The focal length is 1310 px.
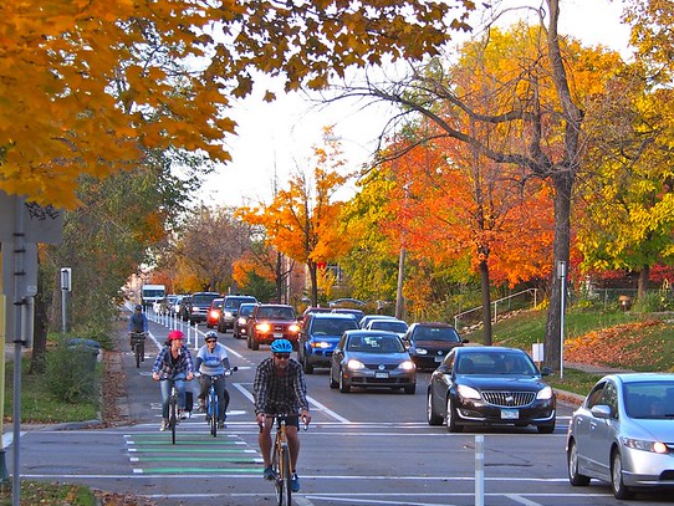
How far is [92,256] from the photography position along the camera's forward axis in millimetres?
39281

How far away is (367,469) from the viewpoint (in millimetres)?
18669

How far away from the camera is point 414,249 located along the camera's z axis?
52.0m

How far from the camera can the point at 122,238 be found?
3593 centimetres

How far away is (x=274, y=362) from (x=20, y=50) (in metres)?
8.91

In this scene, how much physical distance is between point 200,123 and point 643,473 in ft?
28.2

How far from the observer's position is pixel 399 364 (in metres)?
34.6

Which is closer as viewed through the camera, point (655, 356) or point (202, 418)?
point (202, 418)

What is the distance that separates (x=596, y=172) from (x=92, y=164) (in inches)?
1186

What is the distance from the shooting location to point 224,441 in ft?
75.0

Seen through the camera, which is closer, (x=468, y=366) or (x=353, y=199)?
(x=468, y=366)

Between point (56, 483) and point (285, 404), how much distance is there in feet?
10.3

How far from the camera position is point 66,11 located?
21.2ft

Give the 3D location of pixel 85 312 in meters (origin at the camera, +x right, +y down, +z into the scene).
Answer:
(-9.07, 2.15, 47.57)

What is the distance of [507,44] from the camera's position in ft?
196

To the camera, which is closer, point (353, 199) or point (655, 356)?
point (655, 356)

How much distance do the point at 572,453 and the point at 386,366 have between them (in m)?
17.8

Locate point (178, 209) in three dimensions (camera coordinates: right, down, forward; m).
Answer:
(-5.83, -1.60, 48.37)

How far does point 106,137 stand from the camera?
713 centimetres

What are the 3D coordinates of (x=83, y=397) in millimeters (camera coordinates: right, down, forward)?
(-5721, 3265, 29854)

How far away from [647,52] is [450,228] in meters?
15.7

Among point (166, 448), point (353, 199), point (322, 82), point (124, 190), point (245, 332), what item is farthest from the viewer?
point (353, 199)

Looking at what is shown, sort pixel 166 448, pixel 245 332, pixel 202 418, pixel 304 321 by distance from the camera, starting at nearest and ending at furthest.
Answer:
pixel 166 448
pixel 202 418
pixel 304 321
pixel 245 332
